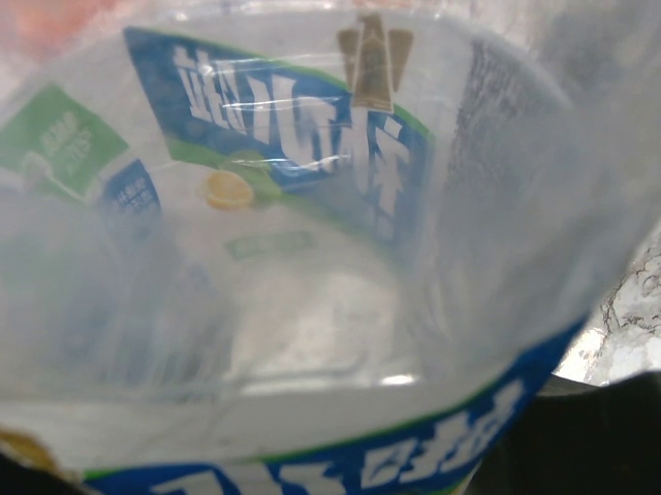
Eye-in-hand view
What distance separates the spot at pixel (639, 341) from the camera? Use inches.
Approximately 9.4 inches

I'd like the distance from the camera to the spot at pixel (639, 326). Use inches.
Approximately 9.5 inches

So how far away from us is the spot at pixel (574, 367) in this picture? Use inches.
Approximately 9.4 inches

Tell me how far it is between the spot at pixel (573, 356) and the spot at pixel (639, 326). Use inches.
Approximately 1.8 inches

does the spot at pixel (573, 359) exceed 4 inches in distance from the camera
Yes

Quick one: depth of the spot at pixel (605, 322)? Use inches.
Approximately 9.7 inches

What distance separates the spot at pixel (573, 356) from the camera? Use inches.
Approximately 9.5 inches

